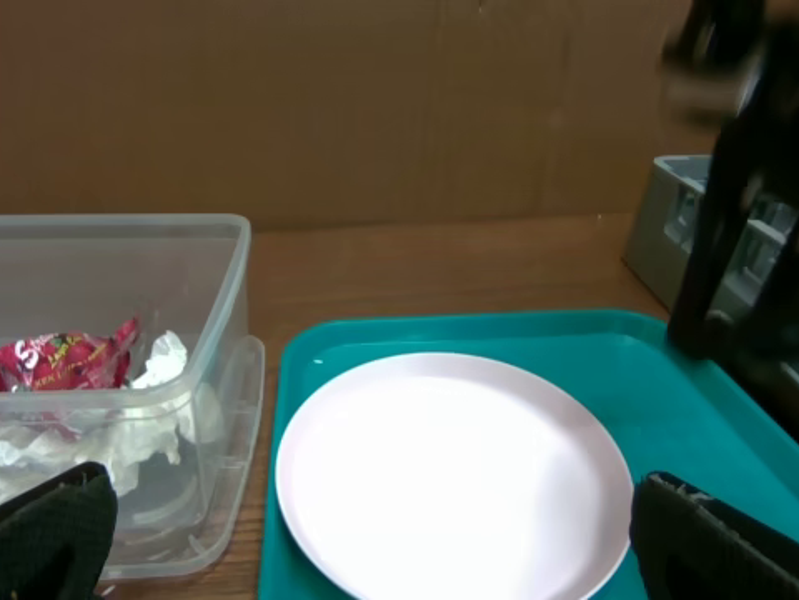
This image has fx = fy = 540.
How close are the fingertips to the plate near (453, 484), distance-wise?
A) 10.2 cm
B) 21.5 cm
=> B
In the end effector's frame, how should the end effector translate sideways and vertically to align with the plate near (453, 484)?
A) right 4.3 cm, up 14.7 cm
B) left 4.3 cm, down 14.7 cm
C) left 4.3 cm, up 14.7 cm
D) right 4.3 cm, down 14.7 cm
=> D
